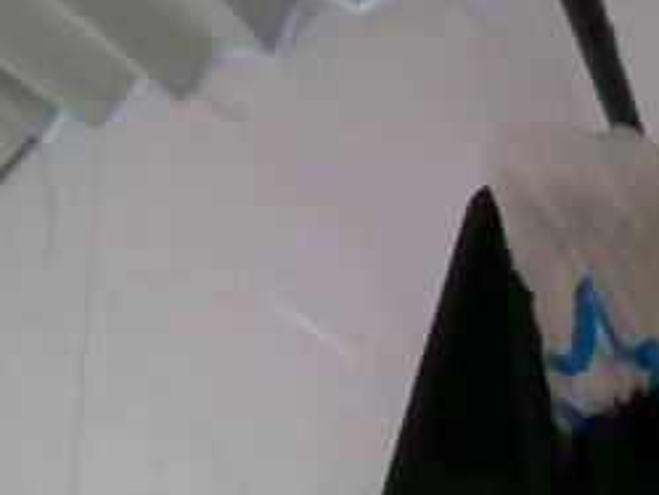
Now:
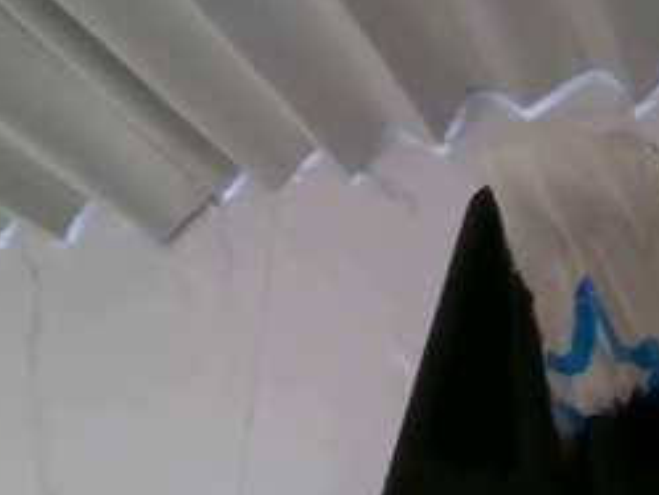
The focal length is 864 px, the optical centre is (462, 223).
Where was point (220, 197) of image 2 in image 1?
[40, 140]
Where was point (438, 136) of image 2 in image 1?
[268, 45]
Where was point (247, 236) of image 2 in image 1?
[71, 178]
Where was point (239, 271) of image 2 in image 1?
[64, 216]
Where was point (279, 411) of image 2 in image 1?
[114, 360]
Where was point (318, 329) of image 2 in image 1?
[153, 266]
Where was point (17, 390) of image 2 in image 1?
out of view
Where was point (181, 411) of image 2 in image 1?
[9, 375]
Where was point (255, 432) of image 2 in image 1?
[89, 386]
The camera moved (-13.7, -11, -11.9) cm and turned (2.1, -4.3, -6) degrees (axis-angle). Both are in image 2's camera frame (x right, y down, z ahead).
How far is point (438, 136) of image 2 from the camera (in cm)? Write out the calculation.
Same point in image 1: (268, 45)
Lens distortion: small
With the camera's turn undone = (268, 45) rotated by (-2.1, 4.3, 6) degrees = (354, 64)
Disparity in x = 354 - 438 = -84 px
Pixels from centre = 354 - 462 = -108 px
Depth = (focal length * move right - pixels from centre * move ahead) / disparity = (864 * (-13.7) - (-108) * (-11.9)) / (-84) = (-11836.8 - 1285.2) / (-84) = -13122 / (-84) = 156.2 cm
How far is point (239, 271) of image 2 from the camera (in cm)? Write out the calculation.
Same point in image 1: (64, 216)
Lens distortion: small
With the camera's turn undone = (64, 216) rotated by (-2.1, 4.3, 6) degrees = (141, 210)
Disparity in x = 141 - 239 = -98 px
Pixels from centre = 141 - 462 = -321 px
Depth = (focal length * move right - pixels from centre * move ahead) / disparity = (864 * (-13.7) - (-321) * (-11.9)) / (-98) = (-11836.8 - 3819.9) / (-98) = -15656.7 / (-98) = 159.8 cm
